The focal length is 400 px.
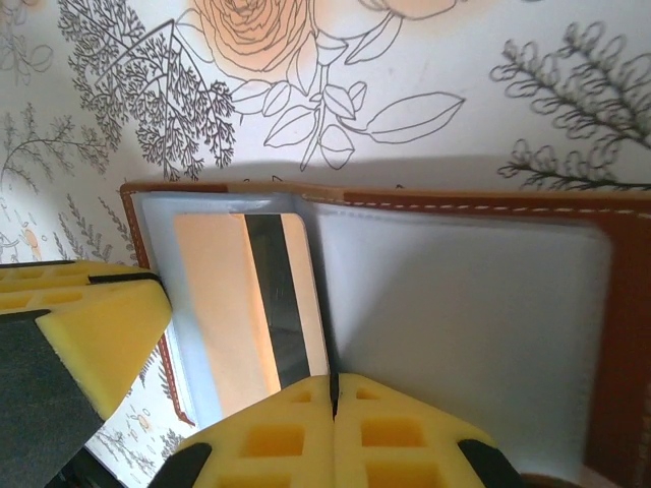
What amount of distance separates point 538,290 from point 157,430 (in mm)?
219

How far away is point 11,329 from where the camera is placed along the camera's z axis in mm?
95

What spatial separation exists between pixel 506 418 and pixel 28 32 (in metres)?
0.200

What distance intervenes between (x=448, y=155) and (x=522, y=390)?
0.159ft

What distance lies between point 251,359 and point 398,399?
0.059 metres

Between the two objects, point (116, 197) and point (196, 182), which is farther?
point (116, 197)

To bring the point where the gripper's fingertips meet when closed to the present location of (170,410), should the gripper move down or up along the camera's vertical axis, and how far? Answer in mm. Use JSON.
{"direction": "down", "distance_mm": 47}

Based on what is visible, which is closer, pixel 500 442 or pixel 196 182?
pixel 500 442

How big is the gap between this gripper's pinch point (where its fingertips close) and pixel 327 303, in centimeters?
2.2

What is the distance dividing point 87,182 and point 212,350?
90 millimetres

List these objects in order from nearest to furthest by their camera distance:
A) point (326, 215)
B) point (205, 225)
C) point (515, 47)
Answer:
point (515, 47) → point (326, 215) → point (205, 225)

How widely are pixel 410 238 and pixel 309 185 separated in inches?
1.15

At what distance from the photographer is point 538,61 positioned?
63 mm

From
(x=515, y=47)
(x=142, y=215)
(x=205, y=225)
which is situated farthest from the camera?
(x=142, y=215)

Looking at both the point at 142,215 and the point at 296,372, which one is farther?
the point at 142,215

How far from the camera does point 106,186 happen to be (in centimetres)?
15.5

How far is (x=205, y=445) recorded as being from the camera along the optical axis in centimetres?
6.1

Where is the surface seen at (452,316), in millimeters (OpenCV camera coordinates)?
(25, 15, 81)

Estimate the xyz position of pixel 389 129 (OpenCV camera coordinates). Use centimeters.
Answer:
(1.2, -2.3, 8.1)

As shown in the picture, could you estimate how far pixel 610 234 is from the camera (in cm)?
6.2

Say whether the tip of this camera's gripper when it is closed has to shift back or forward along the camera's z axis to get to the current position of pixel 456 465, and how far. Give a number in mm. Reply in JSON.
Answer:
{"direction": "back", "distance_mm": 37}

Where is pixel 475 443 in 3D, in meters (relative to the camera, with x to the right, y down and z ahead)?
(0.023, 0.031, 0.060)

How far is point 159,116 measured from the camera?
0.399ft

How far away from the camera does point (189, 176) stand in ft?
0.406

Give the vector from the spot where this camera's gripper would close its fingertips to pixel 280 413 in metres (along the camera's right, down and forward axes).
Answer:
(-0.010, -0.005, -0.021)

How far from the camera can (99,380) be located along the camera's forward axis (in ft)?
0.354

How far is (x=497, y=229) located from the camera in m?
0.071
